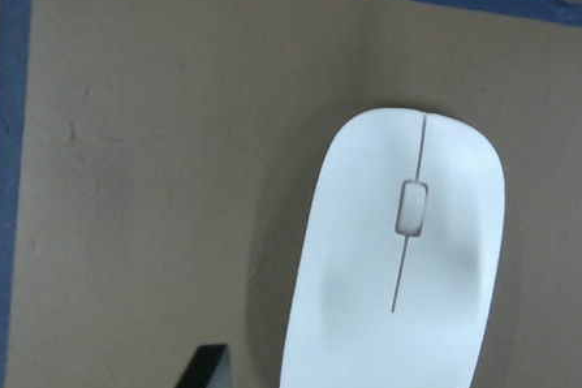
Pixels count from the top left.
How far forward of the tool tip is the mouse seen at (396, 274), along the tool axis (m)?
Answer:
~0.015 m
